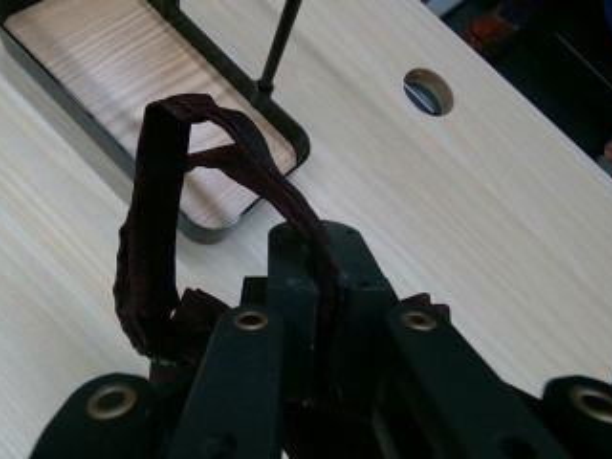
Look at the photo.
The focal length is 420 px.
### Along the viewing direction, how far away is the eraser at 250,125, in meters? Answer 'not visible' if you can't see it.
not visible

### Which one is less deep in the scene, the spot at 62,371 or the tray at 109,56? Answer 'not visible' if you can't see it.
The spot at 62,371

